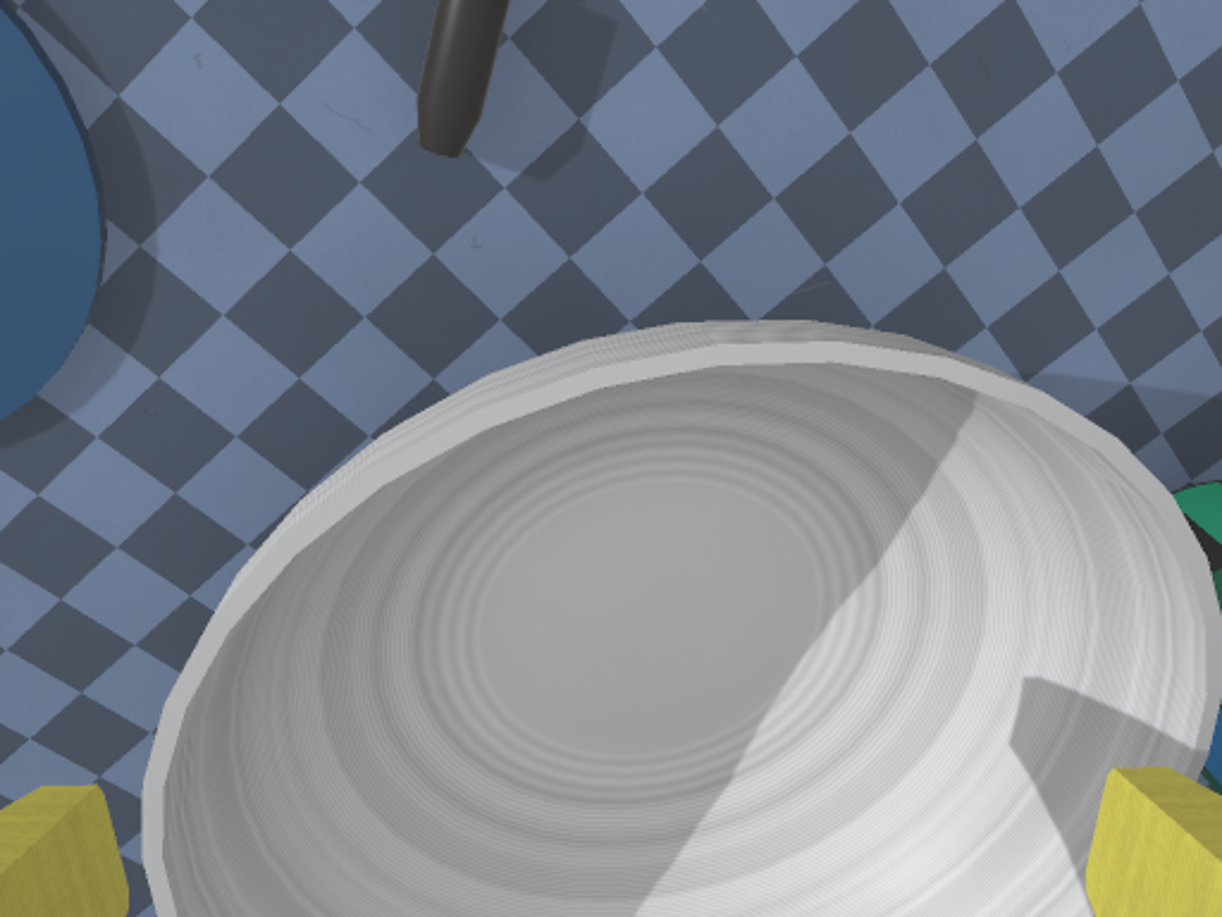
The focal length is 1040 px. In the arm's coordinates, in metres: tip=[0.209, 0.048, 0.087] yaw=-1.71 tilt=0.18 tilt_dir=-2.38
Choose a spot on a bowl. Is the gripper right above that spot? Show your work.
Bowl: pixel (693, 648)
Spot straight below the gripper: (528, 419)
Offset right in the image ≈ 0.035 m
Offset up in the image ≈ -0.068 m
Image right, in the arm's axes = (cos(yaw), sin(yaw)) = (cos(-1.71), sin(-1.71)) = (-0.139, -0.990)
Image up, in the arm's axes = (-sin(yaw), cos(yaw)) = (0.990, -0.139)
Move = offset right × image right + offset up × image up = 0.035 × (-0.139, -0.990) + (-0.068) × (0.990, -0.139) = (-0.072, -0.025) m
Target = tip + move = (0.209, 0.048) + (-0.072, -0.025) = (0.137, 0.023) m
Length of the move = √((-0.072)² + (-0.025)²) = 0.076 m
Lined up (within 0.02 m)? 0.076 ≥ 0.02, so no
